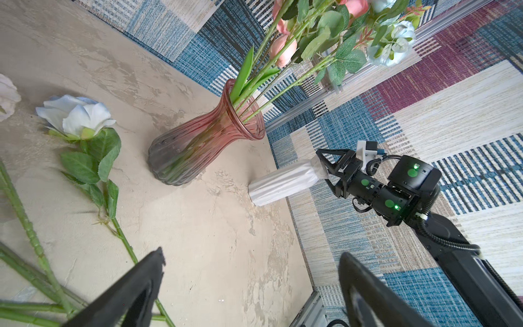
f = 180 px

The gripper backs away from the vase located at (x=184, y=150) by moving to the right.
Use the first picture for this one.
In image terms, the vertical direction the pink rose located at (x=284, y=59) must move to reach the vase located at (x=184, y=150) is down.
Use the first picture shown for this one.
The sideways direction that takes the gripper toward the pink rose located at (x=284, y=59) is right.
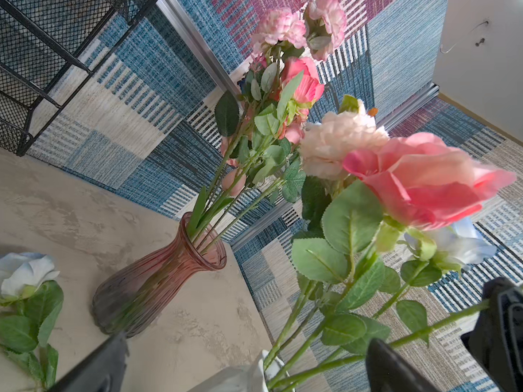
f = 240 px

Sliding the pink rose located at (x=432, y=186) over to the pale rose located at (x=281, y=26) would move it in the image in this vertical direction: up.
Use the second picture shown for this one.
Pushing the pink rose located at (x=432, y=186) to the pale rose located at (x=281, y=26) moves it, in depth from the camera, farther
